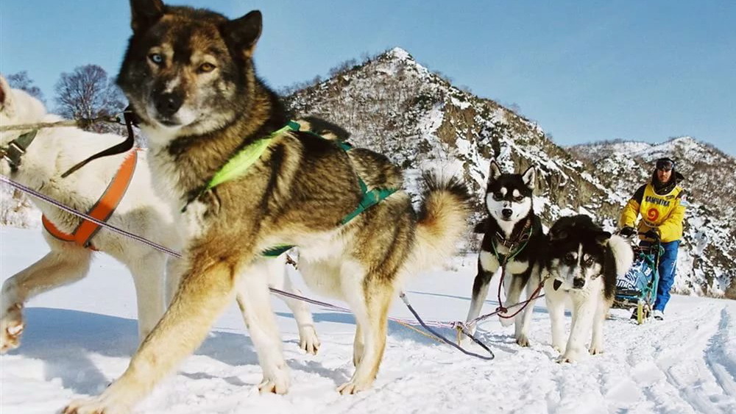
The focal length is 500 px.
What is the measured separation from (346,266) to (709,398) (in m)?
2.29

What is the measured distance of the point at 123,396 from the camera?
1965mm

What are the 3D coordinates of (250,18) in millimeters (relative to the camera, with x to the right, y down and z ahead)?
(-534, -857, 2281)

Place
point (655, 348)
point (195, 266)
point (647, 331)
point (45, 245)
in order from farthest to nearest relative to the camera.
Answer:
point (45, 245) > point (647, 331) > point (655, 348) > point (195, 266)

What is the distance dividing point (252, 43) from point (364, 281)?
4.81 ft

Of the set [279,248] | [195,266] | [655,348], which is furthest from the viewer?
[655,348]

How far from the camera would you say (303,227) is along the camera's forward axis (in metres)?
2.60

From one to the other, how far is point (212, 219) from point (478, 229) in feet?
12.7

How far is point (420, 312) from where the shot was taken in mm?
7488

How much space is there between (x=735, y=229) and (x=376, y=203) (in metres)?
48.5

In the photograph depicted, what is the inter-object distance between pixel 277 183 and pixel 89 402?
3.95 feet

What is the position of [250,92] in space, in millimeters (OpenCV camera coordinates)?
(-568, -555, 2426)

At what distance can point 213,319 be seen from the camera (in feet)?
7.36

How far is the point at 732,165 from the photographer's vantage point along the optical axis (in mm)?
76875

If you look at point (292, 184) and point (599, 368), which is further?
point (599, 368)

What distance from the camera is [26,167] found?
2.74 metres

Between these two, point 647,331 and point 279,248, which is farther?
point 647,331

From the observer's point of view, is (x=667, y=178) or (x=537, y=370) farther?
(x=667, y=178)

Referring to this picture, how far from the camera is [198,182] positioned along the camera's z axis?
7.40 feet

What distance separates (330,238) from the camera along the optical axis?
9.19 ft

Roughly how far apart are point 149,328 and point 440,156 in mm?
26922

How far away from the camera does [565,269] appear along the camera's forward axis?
183 inches

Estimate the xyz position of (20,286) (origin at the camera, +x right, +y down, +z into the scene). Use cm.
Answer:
(-190, 44, 275)
